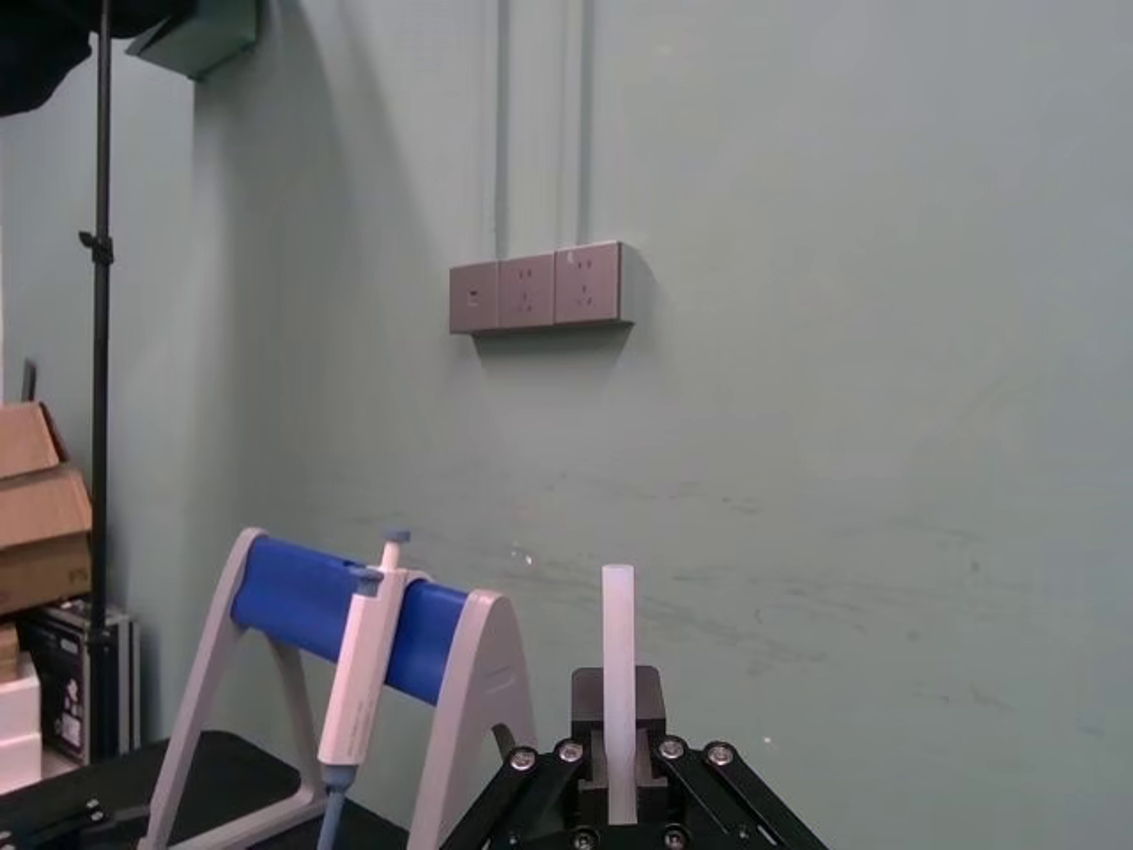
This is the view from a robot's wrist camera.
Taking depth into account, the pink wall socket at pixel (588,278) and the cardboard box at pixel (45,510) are 55.7in apart.
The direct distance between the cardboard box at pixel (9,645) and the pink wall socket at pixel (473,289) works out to 51.6in.
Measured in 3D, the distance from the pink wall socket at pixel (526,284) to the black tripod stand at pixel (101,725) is 37.6in.
